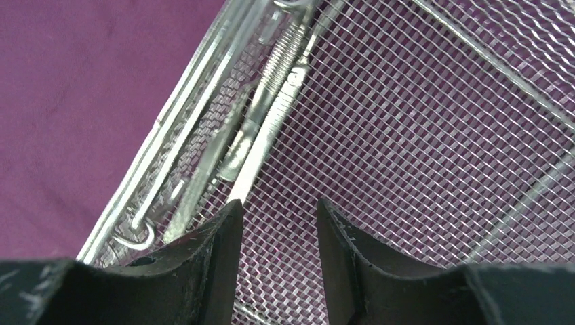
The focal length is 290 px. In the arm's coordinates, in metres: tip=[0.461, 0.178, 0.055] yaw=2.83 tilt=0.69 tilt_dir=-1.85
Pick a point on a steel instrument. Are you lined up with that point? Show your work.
Steel instrument: at (271, 115)
Spot straight below the gripper: (282, 190)
Offset right in the picture ~ -0.005 m
Offset up in the picture ~ 0.045 m
Picture right, in the arm's axes = (cos(yaw), sin(yaw)) = (cos(2.83), sin(2.83)) = (-0.952, 0.307)
Picture up, in the arm's axes = (-sin(yaw), cos(yaw)) = (-0.307, -0.952)
Move = offset right * picture right + offset up * picture up = -0.005 * (-0.952, 0.307) + 0.045 * (-0.307, -0.952) = (-0.009, -0.044) m
New position = tip + move = (0.461, 0.178) + (-0.009, -0.044) = (0.452, 0.134) m
Distance to move = sqrt((-0.009)**2 + (-0.044)**2) = 0.045 m
Lined up (within 0.02 m)? 0.045 >= 0.02, so no
